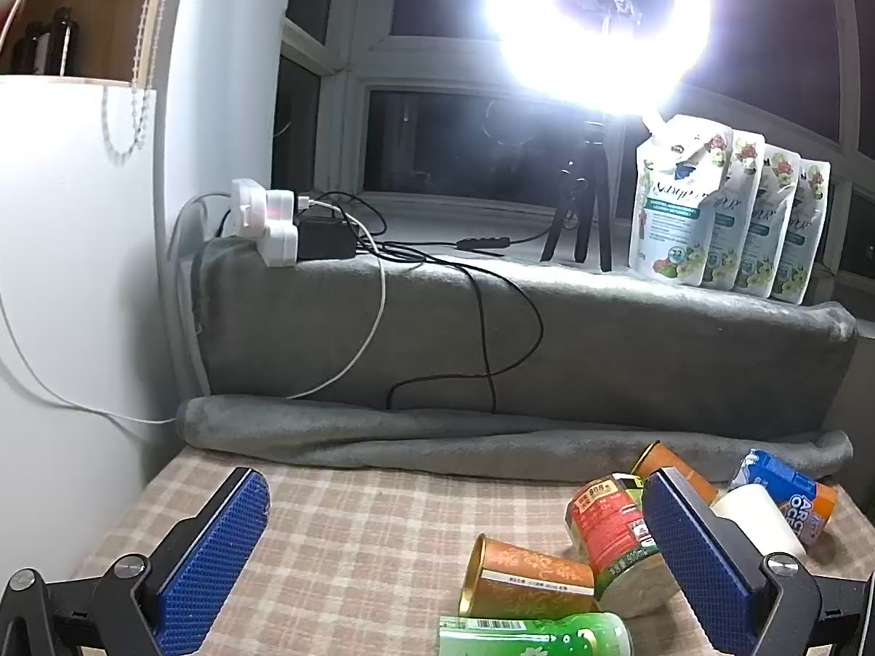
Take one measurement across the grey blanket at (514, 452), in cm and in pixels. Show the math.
Real size ≈ 6.5 cm
Opposite edges: (513, 479), (516, 416)
Size in the image = sqrt((516 - 513)^2 + (479 - 416)^2) = 63 px
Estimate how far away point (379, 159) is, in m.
1.112
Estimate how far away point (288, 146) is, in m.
0.957
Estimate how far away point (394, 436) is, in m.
0.436
